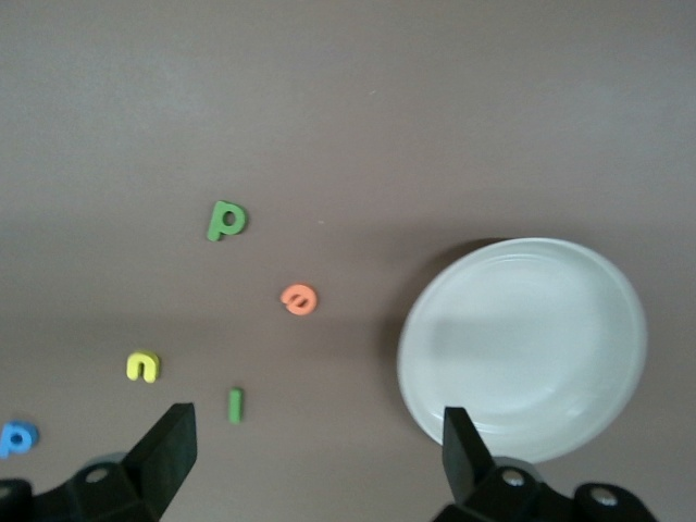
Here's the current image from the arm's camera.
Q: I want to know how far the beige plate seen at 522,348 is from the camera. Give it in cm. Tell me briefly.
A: 36.0 cm, roughly.
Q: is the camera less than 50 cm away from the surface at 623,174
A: yes
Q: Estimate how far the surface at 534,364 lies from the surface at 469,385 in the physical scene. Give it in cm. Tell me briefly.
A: I get 5.9 cm.
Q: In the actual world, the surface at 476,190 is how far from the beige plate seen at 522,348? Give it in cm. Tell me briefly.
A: approx 14.2 cm
